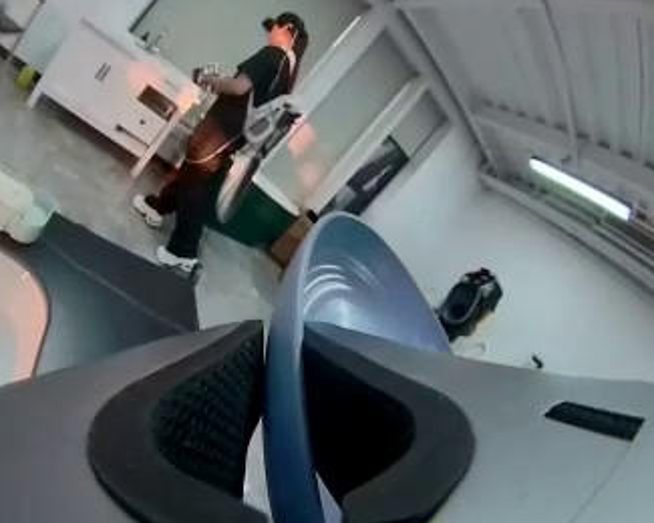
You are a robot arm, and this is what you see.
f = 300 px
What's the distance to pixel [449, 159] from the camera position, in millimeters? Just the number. 4038
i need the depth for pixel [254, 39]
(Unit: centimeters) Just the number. 216.4
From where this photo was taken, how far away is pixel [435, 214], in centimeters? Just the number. 450.5
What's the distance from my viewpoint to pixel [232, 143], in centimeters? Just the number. 141.2
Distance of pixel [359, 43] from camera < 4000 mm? yes
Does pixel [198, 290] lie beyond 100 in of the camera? no
